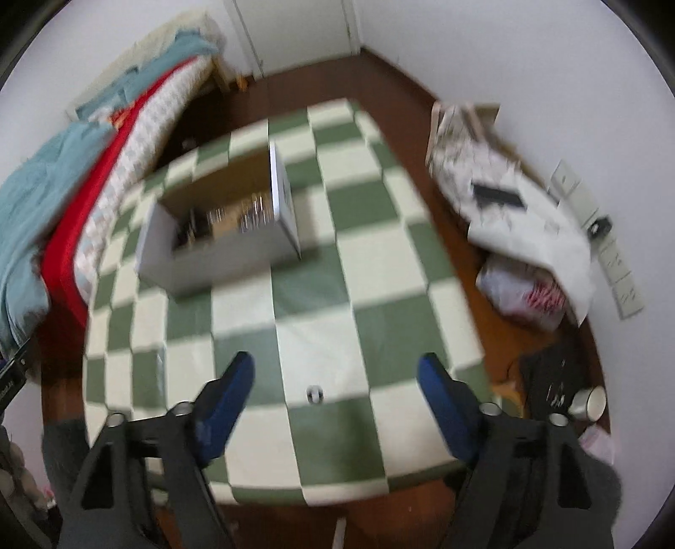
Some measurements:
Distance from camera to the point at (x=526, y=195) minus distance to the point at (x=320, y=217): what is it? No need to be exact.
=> 0.24 meters
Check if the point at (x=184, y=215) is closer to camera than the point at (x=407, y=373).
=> Nope
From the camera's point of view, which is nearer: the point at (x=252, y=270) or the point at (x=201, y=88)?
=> The point at (x=252, y=270)
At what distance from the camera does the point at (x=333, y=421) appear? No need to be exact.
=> 0.20 meters
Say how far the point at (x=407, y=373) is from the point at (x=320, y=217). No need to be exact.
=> 0.19 meters
